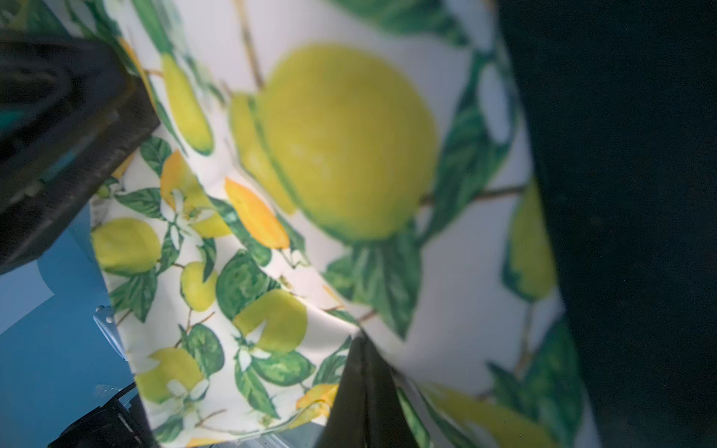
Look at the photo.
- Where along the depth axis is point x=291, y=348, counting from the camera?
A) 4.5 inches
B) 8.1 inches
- A) 4.5 inches
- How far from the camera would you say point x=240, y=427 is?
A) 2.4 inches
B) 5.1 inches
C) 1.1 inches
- B) 5.1 inches
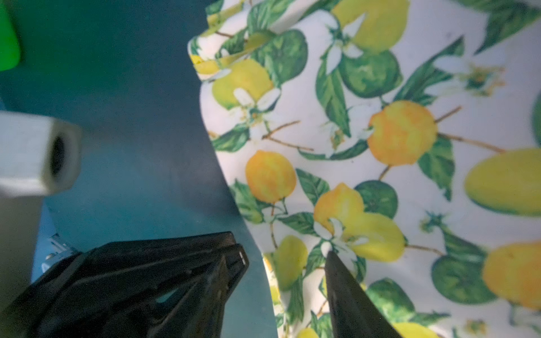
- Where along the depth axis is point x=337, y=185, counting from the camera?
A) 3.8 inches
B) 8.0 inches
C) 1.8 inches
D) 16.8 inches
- A) 3.8 inches
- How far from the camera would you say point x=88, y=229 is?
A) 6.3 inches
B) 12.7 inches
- B) 12.7 inches
